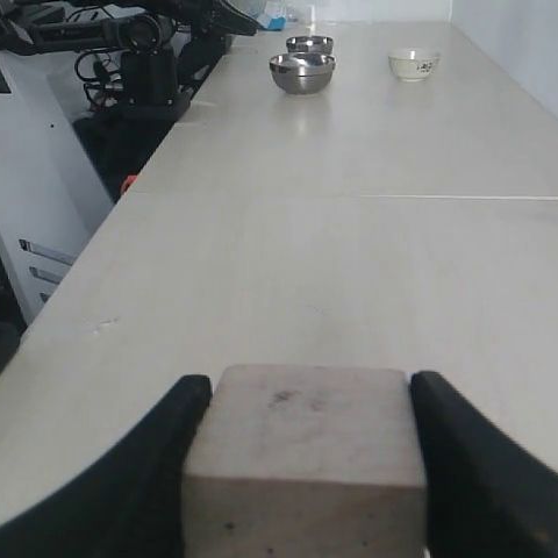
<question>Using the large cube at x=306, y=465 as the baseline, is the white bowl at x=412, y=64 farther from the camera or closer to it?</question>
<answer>Farther</answer>
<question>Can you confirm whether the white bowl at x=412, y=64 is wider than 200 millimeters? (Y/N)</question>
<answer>N</answer>
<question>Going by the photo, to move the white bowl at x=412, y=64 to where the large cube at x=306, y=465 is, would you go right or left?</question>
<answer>Left</answer>
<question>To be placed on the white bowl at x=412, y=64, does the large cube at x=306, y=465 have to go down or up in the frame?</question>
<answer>Up</answer>
